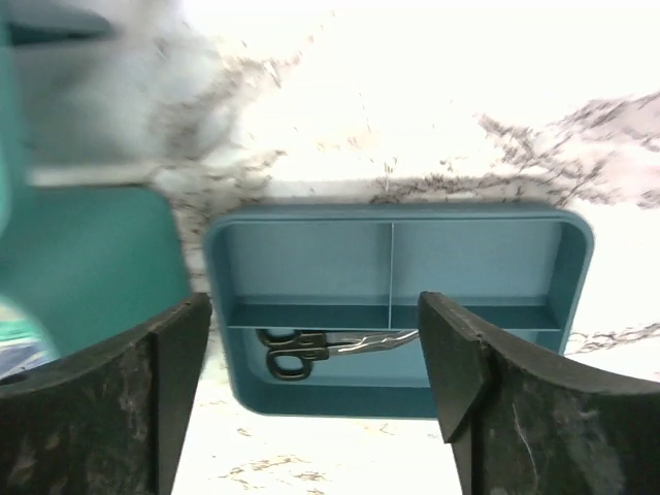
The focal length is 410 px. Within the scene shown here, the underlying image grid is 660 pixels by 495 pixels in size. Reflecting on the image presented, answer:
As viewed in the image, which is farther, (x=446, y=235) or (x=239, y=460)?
(x=239, y=460)

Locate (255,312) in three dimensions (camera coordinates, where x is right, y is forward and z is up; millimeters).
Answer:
(-52, 275, -43)

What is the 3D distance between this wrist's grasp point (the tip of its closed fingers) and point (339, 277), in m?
0.119

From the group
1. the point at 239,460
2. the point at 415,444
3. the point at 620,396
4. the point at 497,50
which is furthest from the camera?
the point at 239,460

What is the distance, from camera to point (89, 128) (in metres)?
0.233

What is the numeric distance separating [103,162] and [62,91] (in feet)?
0.139

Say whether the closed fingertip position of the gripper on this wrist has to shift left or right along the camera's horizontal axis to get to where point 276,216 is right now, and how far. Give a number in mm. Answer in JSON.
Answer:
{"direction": "left", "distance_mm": 24}

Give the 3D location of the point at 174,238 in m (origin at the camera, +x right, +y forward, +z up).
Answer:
(-0.099, 0.254, 0.007)

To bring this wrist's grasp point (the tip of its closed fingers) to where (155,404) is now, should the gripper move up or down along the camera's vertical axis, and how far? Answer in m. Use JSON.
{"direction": "down", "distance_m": 0.021}

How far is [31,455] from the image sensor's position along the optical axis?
0.197 ft

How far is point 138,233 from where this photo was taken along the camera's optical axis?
214 millimetres

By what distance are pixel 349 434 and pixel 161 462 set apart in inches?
10.18

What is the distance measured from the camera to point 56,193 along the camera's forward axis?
233mm

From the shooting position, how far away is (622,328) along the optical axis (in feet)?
0.888

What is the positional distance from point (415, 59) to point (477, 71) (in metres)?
0.033

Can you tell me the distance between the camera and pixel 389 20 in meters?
0.198

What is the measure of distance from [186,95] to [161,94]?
0.55 inches

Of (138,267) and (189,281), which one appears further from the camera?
(189,281)

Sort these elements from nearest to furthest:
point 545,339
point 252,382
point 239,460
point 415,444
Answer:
point 545,339, point 252,382, point 415,444, point 239,460

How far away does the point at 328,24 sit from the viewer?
20.1 cm

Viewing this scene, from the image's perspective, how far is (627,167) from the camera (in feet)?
0.729

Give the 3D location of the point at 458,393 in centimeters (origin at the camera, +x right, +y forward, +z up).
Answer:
(3.4, 10.7, -3.8)

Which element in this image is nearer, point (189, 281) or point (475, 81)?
point (475, 81)

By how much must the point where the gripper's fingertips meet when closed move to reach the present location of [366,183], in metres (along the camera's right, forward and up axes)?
(0.027, 0.088, 0.057)

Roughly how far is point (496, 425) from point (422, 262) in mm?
177

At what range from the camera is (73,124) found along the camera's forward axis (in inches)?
9.14
